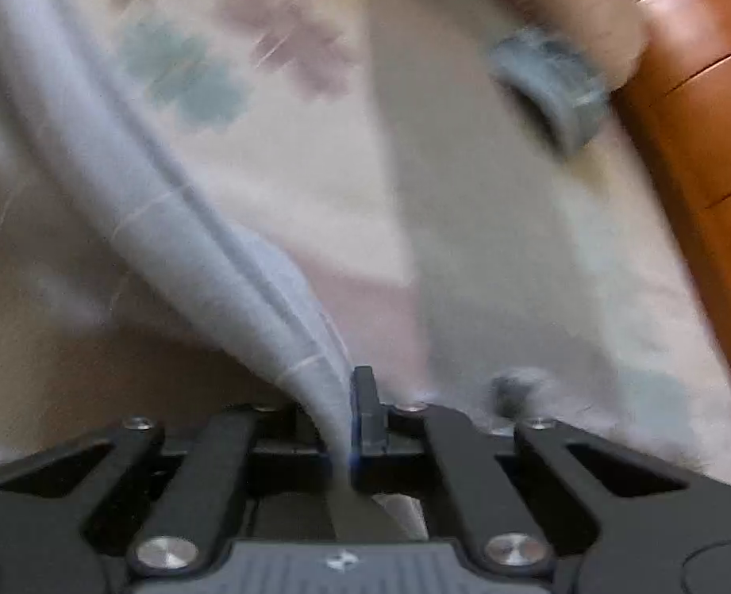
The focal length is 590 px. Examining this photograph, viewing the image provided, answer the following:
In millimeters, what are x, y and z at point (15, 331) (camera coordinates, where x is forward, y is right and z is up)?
(152, -102, -12)

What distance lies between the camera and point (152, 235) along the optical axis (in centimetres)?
13.0

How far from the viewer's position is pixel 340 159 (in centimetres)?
31.5

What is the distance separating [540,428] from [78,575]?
0.073 meters

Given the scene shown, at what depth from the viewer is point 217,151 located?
25.1cm

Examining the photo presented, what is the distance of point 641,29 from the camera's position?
940 millimetres

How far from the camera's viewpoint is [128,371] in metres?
0.173

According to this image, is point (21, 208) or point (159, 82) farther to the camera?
point (159, 82)

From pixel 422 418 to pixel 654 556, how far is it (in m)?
0.053

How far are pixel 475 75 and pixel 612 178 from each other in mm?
319

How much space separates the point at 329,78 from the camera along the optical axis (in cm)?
34.9

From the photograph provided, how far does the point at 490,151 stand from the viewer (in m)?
0.470

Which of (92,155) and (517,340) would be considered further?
(517,340)

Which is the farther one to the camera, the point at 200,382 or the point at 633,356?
the point at 633,356

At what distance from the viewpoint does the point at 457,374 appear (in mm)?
297

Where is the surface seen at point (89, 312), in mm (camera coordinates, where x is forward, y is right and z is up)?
(168, -84, -6)

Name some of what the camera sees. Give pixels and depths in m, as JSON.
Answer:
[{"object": "garment", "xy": [47, 117], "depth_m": 0.126}]

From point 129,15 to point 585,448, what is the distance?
0.269 meters
